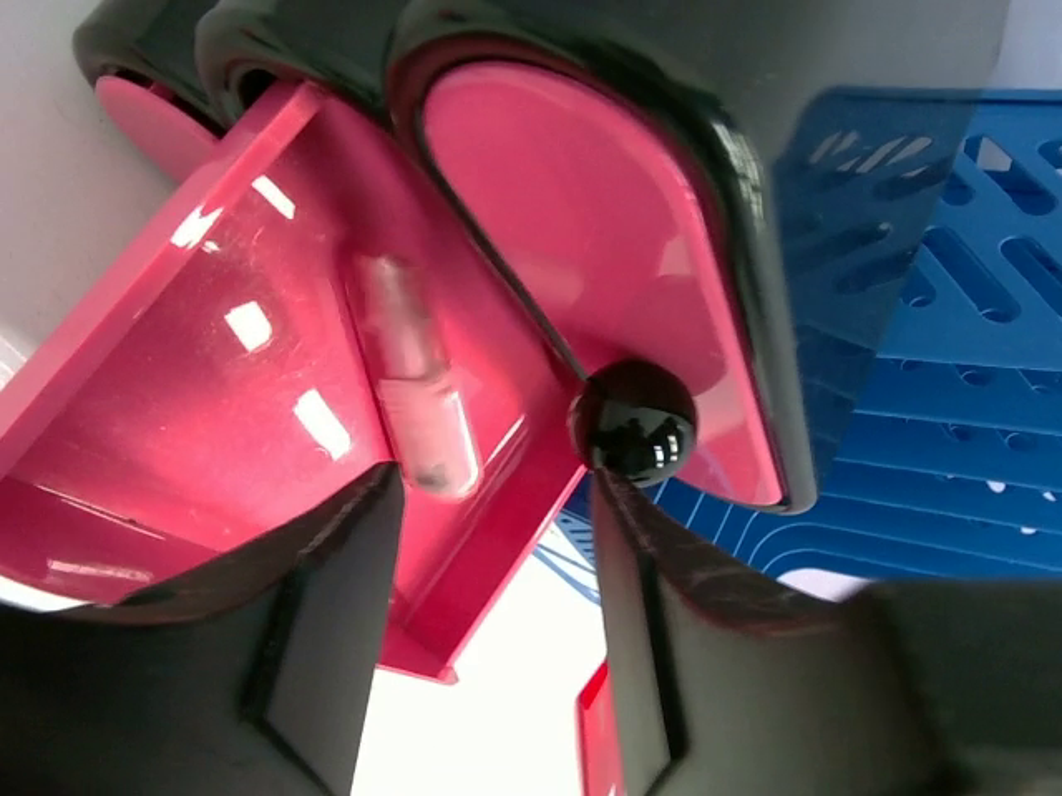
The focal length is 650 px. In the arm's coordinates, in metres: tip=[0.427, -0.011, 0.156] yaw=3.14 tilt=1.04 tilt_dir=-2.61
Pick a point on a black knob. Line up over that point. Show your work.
Black knob: at (636, 413)
Going straight down, the gripper lands at: (309, 409)
Offset right in the image ~ 0.023 m
Offset up in the image ~ 0.013 m
Image right, in the arm's axes = (cos(yaw), sin(yaw)) = (cos(3.14), sin(3.14)) = (-1.000, 0.002)
Image up, in the arm's axes = (-sin(yaw), cos(yaw)) = (-0.002, -1.000)
Move = offset right * image right + offset up * image up = 0.023 * (-1.000, 0.002) + 0.013 * (-0.002, -1.000) = (-0.023, -0.013) m
Goal = tip + move = (0.427, -0.011) + (-0.023, -0.013) = (0.404, -0.024) m
Distance to move = sqrt((-0.023)**2 + (-0.013)**2) = 0.026 m
Lined up already (within 0.02 m)? 0.026 >= 0.02, so no
